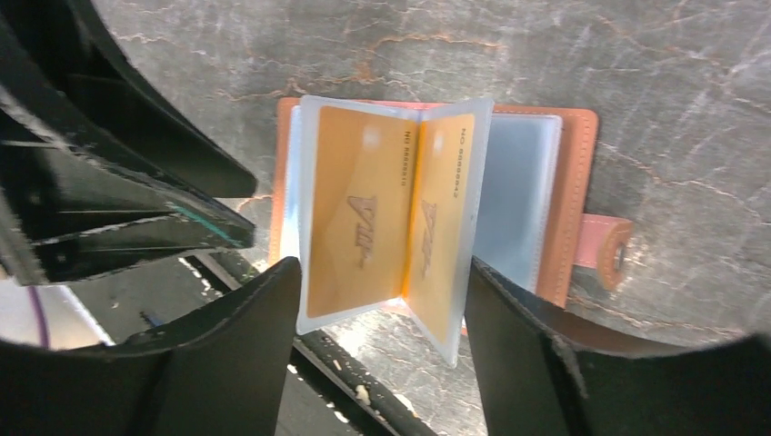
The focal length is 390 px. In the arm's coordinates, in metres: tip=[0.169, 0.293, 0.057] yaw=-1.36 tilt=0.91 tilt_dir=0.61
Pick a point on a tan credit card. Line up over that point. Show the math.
Tan credit card: at (365, 158)
Going straight down, the gripper lands at: (405, 255)
Offset right in the image: about -0.007 m
Offset up in the image: about 0.040 m
Image right, in the arm's axes = (cos(yaw), sin(yaw)) = (cos(-1.36), sin(-1.36)) = (0.209, -0.978)
Image up, in the arm's axes = (-sin(yaw), cos(yaw)) = (0.978, 0.209)
Move = offset right * image right + offset up * image up = -0.007 * (0.209, -0.978) + 0.040 * (0.978, 0.209) = (0.038, 0.015) m
New position = tip + move = (0.169, 0.293) + (0.038, 0.015) = (0.207, 0.308) m
Length of the move = sqrt(0.038^2 + 0.015^2) = 0.041 m
Already lined up (within 0.02 m)? 0.041 >= 0.02, so no
